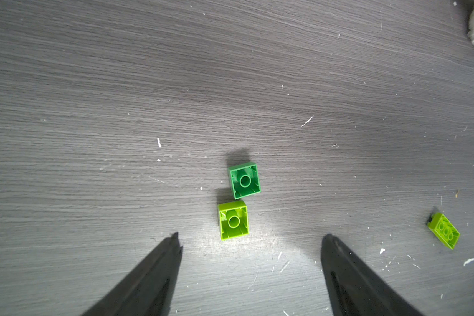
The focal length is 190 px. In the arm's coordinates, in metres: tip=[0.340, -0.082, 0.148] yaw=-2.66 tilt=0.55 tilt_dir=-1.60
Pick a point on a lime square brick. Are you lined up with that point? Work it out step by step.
Lime square brick: pixel (233, 219)
Spot straight below the gripper: (215, 188)
Error right in the image ≈ 0.019 m
Error up in the image ≈ -0.033 m
Image right, in the arm's axes = (cos(yaw), sin(yaw)) = (cos(-2.66), sin(-2.66)) = (-0.886, -0.463)
Image up, in the arm's axes = (-sin(yaw), cos(yaw)) = (0.463, -0.886)
Move = error right × image right + error up × image up = 0.019 × (-0.886, -0.463) + (-0.033) × (0.463, -0.886) = (-0.032, 0.020) m
New position = tip + move = (0.340, -0.082) + (-0.032, 0.020) = (0.308, -0.062) m
Length of the move = √((-0.032)² + 0.020²) = 0.038 m
Lined up (within 0.02 m)? 0.038 ≥ 0.02, so no
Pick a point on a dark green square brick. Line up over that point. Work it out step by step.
Dark green square brick: pixel (244, 181)
Spot straight below the gripper: (215, 188)
Error right in the image ≈ 0.033 m
Error up in the image ≈ 0.009 m
Image right, in the arm's axes = (cos(yaw), sin(yaw)) = (cos(-2.66), sin(-2.66)) = (-0.886, -0.463)
Image up, in the arm's axes = (-sin(yaw), cos(yaw)) = (0.463, -0.886)
Move = error right × image right + error up × image up = 0.033 × (-0.886, -0.463) + 0.009 × (0.463, -0.886) = (-0.025, -0.023) m
New position = tip + move = (0.340, -0.082) + (-0.025, -0.023) = (0.315, -0.105) m
Length of the move = √((-0.025)² + (-0.023)²) = 0.034 m
Already lined up (within 0.02 m)? 0.034 ≥ 0.02, so no
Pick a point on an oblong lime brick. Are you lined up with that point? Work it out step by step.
Oblong lime brick: pixel (444, 230)
Spot straight below the gripper: (215, 188)
Error right in the image ≈ 0.403 m
Error up in the image ≈ -0.098 m
Image right, in the arm's axes = (cos(yaw), sin(yaw)) = (cos(-2.66), sin(-2.66)) = (-0.886, -0.463)
Image up, in the arm's axes = (-sin(yaw), cos(yaw)) = (0.463, -0.886)
Move = error right × image right + error up × image up = 0.403 × (-0.886, -0.463) + (-0.098) × (0.463, -0.886) = (-0.402, -0.100) m
New position = tip + move = (0.340, -0.082) + (-0.402, -0.100) = (-0.062, -0.182) m
Length of the move = √((-0.402)² + (-0.100)²) = 0.414 m
Lined up (within 0.02 m)? 0.414 ≥ 0.02, so no
